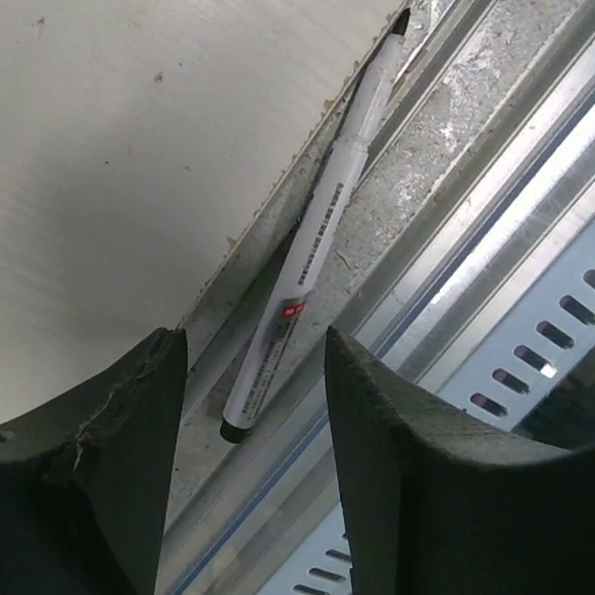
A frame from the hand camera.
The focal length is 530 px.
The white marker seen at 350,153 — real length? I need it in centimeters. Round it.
Around 13 centimeters
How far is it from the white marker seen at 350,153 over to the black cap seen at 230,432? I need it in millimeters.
Around 94 millimeters
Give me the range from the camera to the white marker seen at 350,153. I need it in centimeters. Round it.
Around 14 centimeters
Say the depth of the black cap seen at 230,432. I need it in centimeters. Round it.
Around 17 centimeters
